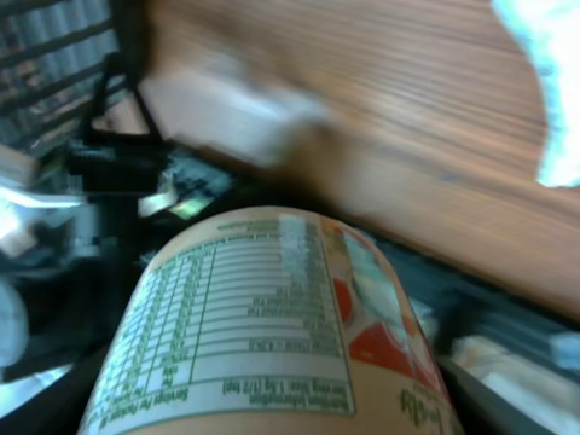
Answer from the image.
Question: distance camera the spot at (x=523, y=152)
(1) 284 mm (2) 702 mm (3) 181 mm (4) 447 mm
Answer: 1

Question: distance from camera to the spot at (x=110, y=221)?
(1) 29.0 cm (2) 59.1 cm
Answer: 1

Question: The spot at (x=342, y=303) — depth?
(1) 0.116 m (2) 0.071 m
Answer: 2

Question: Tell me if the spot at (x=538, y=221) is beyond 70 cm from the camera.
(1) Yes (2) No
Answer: 2

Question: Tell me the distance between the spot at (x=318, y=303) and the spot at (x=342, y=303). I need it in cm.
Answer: 0.5 cm

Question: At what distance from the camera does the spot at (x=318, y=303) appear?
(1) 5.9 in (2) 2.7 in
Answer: 2

